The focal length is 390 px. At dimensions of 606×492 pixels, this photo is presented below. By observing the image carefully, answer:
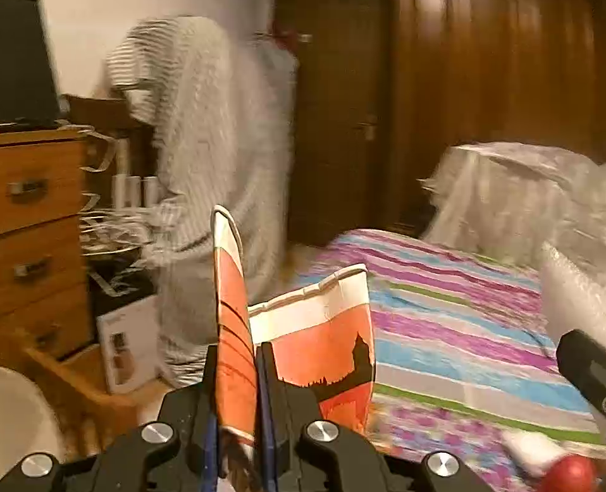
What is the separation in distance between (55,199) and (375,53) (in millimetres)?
2461

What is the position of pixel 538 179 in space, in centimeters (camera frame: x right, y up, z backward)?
(108.8, 31.1, -153.6)

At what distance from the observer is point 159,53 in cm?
136.2

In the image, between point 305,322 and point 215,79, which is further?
point 215,79

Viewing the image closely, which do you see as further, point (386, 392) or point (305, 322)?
point (386, 392)

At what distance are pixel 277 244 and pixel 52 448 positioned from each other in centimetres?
162.0

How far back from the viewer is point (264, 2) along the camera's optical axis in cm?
261.4

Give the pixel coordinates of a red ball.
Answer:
[567, 483]

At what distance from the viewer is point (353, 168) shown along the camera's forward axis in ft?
9.157

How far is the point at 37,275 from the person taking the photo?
0.732 m

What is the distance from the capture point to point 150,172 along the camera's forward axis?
57.32 inches

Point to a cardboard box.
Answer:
(128, 347)

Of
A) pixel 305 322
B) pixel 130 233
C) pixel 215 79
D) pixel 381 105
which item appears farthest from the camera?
pixel 381 105

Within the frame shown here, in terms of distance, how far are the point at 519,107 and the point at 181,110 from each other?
72.08 inches

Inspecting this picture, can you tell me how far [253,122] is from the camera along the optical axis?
1.800 m

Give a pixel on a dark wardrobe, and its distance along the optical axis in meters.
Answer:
(523, 100), 1.905 meters

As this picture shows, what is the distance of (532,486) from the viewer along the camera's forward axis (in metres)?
0.338

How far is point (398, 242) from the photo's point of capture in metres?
1.334

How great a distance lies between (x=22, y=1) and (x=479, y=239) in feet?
6.414

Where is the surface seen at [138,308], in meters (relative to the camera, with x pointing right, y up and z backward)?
(-0.481, -0.184, -1.069)
